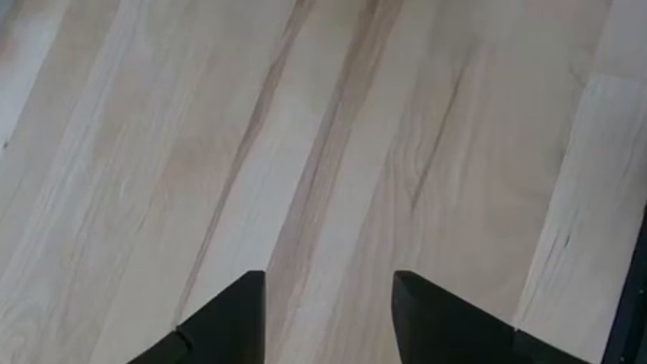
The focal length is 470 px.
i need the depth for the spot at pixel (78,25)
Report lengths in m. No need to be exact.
roughly 0.36m

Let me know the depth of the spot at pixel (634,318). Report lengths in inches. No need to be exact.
roughly 10in

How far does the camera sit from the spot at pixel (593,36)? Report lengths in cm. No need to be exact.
roughly 29cm

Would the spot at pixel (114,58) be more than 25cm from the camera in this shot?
yes

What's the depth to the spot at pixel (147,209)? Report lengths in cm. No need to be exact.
roughly 31cm

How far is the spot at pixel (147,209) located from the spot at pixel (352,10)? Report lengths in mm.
roughly 191mm

